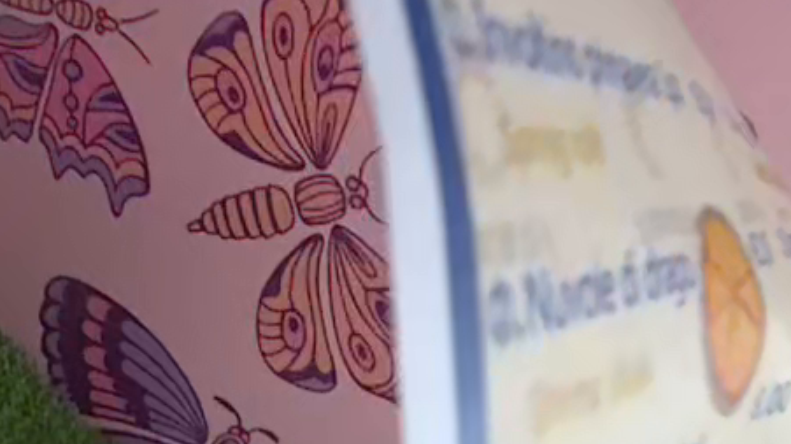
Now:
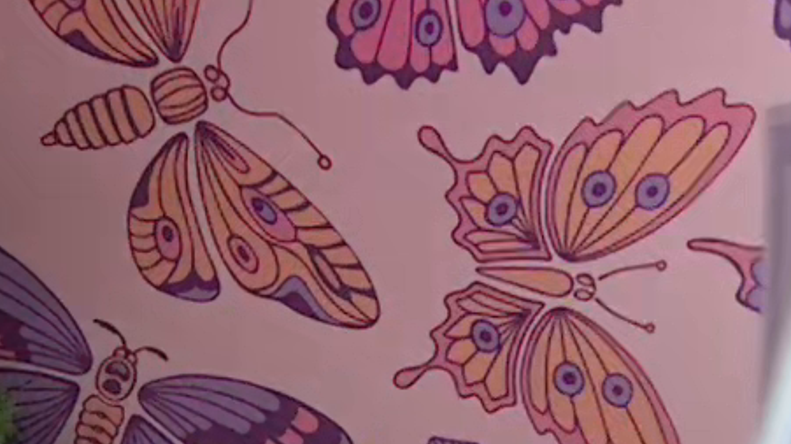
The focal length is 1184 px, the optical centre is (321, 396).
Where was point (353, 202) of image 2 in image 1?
hidden
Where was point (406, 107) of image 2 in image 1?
hidden
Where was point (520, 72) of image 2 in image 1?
hidden
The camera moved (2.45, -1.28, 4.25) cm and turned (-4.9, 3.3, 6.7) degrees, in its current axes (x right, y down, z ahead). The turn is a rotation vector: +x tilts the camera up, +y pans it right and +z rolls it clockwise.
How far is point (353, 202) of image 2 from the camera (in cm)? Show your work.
Same point in image 1: hidden, so can't triangulate
Estimated depth ≈ 74.2 cm
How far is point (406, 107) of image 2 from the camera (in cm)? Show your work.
Same point in image 1: hidden, so can't triangulate
Estimated depth ≈ 71.7 cm
